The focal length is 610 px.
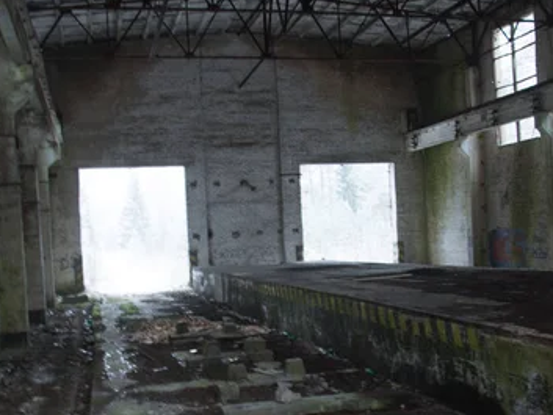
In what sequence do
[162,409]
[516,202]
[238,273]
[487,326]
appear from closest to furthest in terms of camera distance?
[487,326] → [162,409] → [238,273] → [516,202]

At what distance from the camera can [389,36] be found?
61.8 feet

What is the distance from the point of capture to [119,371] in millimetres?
6577

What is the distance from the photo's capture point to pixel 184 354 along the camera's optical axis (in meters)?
7.23

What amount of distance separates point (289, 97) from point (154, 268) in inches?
771

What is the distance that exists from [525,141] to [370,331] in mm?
10659

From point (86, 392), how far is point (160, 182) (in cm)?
3304

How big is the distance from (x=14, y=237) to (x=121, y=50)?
10.3m

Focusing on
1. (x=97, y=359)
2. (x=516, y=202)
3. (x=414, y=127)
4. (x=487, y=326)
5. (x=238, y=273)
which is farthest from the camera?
(x=414, y=127)

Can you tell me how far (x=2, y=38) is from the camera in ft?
24.3

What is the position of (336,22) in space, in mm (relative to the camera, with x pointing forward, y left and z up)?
(17620, -1684, 5242)

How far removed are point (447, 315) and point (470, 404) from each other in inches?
27.8

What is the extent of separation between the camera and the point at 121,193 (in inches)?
1549

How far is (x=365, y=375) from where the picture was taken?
6.01 metres

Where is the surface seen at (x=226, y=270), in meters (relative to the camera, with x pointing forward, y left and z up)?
(14.10, 1.17, -1.46)

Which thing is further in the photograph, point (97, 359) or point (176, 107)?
point (176, 107)

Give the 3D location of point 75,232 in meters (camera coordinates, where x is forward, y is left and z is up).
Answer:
(16.85, 5.57, -0.70)

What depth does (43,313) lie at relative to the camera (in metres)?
11.0

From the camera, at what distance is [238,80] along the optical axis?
18.3 m

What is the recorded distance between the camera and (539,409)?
12.4 feet

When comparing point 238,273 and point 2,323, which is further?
point 238,273

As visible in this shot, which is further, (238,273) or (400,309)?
(238,273)

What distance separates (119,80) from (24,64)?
375 inches
